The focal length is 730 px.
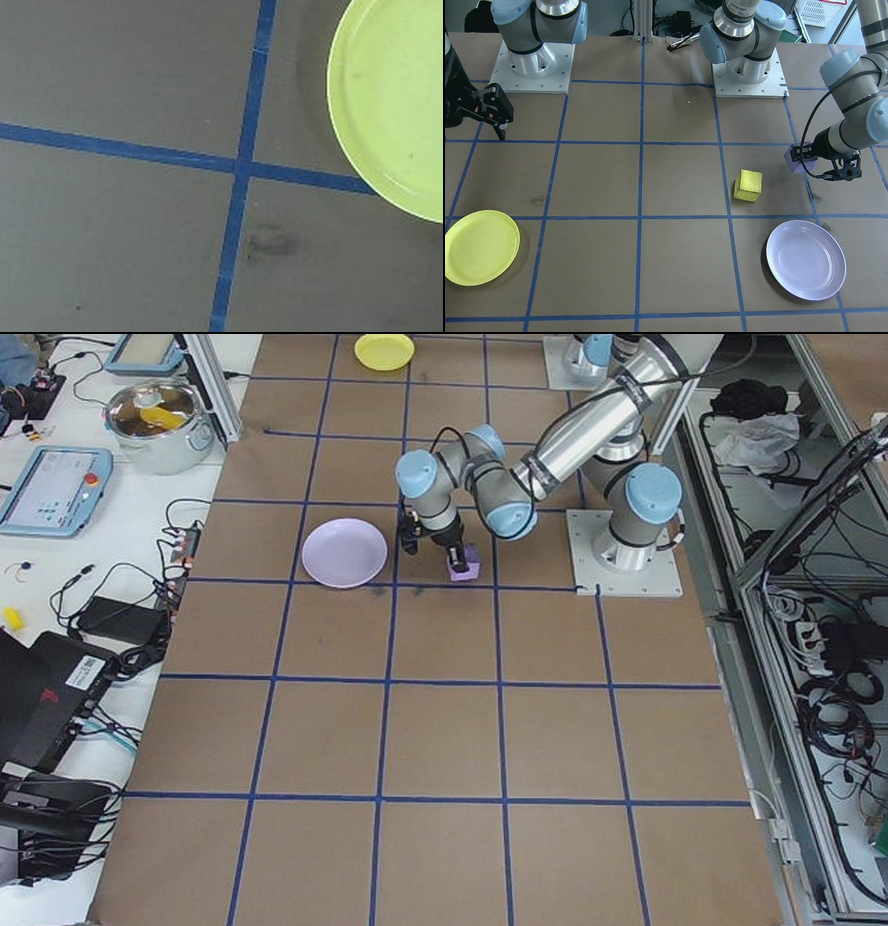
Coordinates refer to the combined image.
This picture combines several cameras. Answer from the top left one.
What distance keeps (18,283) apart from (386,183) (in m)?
0.25

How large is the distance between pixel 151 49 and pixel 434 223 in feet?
0.72

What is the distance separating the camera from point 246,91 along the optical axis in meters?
0.47

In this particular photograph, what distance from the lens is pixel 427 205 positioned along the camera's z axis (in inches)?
18.50

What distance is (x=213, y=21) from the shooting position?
0.47 metres

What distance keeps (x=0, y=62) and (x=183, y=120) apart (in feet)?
0.39

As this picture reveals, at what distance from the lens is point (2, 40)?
0.48 m

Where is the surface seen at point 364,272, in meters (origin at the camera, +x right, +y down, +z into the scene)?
(0.096, 0.071, 0.490)

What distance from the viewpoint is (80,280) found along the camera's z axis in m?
0.50

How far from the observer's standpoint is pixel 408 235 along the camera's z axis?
19.09 inches

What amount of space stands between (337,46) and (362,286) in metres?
0.16

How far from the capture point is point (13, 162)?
0.49 meters

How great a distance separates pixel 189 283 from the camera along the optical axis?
0.49 meters

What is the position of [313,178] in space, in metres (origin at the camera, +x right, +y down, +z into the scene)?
(0.061, 0.008, 0.482)

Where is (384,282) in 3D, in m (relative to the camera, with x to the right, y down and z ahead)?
(0.110, 0.078, 0.490)

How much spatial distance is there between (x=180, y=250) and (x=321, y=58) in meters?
0.16

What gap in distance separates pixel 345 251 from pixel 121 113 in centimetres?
17.3

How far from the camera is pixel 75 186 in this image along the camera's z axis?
489mm
